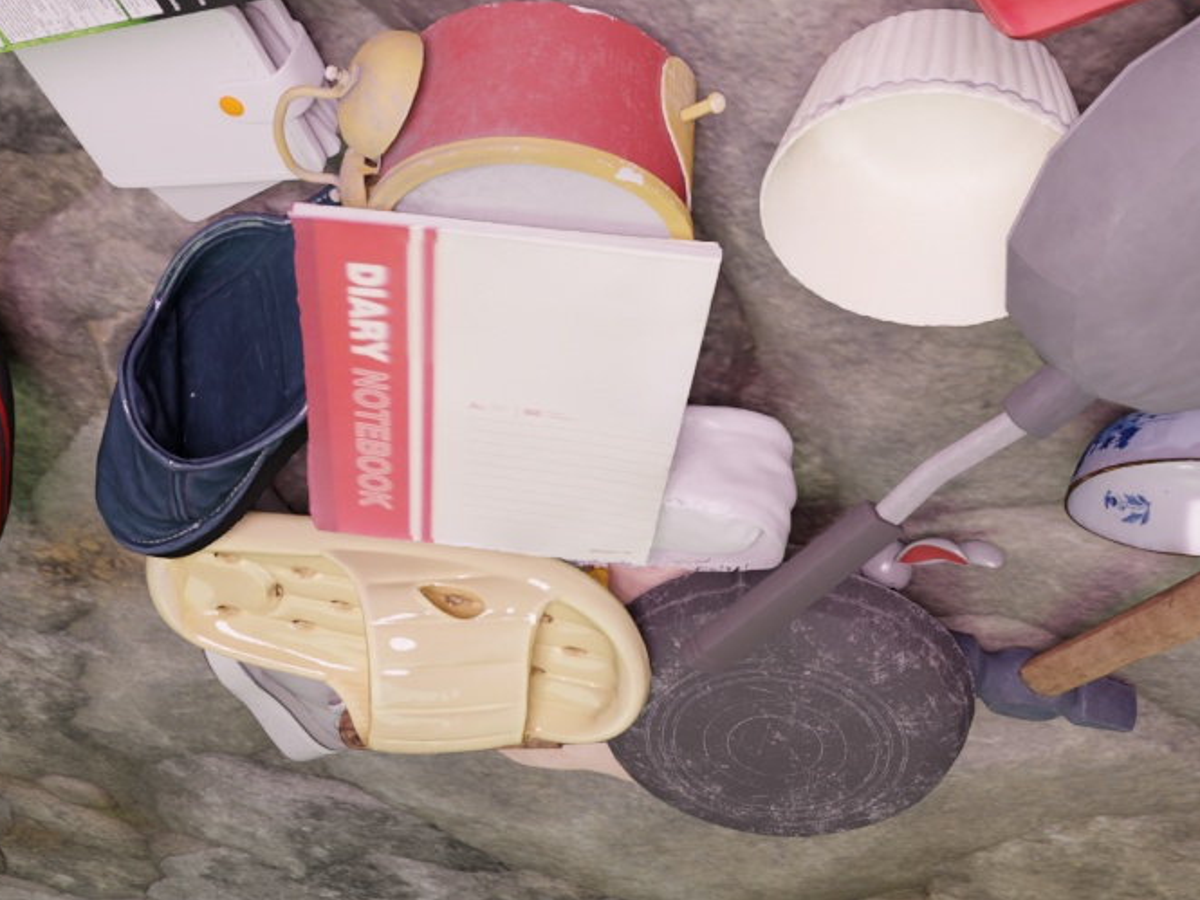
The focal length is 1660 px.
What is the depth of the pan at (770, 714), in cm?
88.6
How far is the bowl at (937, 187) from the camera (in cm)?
58.1
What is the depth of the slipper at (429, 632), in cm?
80.4
